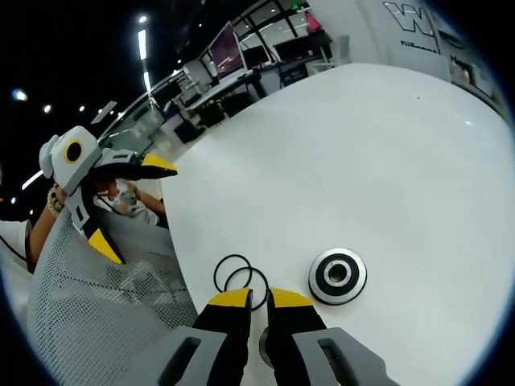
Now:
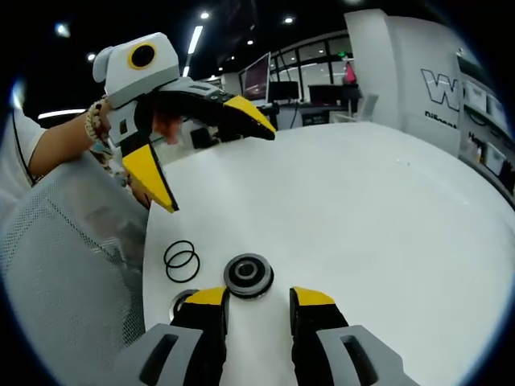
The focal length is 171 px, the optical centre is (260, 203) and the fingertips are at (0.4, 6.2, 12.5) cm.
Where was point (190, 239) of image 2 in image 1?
[234, 250]
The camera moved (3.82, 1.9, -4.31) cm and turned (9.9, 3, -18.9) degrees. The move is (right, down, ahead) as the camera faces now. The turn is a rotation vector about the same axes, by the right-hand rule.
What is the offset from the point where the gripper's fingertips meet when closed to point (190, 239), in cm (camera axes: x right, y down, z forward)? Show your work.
Same point in image 1: (234, 250)
Lens distortion: small
Without the rotation = (234, 250) rotated by (-9.9, -3, 18.9) degrees = (203, 270)
Disparity in y = 270 - 239 = 31 px
Pixels from centre = 270 - 203 = 67 px
Depth = (focal length × move down - pixels from centre × move ahead) / disparity = (171 × 1.9 - 67 × (-4.31)) / 31 = (324.9 - (-288.77)) / 31 = 613.67 / 31 = 19.8 cm
Right of the camera ≈ -8.7 cm
Down from the camera ≈ 4.5 cm
From the fingertips = (right, down, depth) - fingertips = (-8.7, 4.5, 19.8) - (0.4, 6.2, 12.5) = (-9.1, -1.7, 7.3) cm
Between the fingers? no
